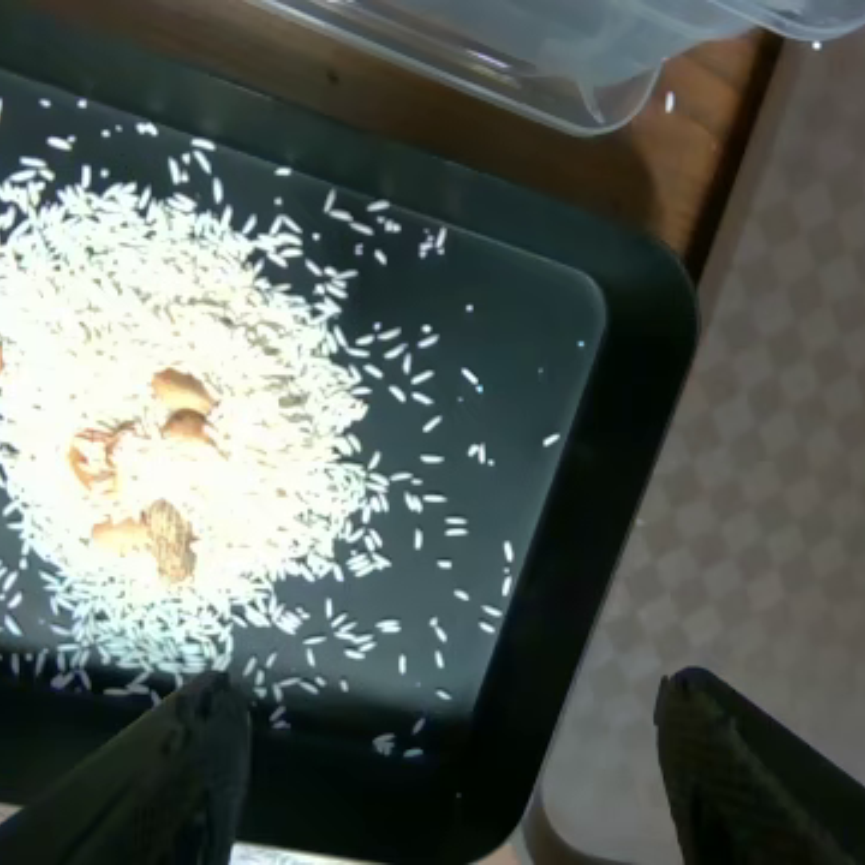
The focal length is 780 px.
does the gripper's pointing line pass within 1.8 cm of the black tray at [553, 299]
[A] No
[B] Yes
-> [A]
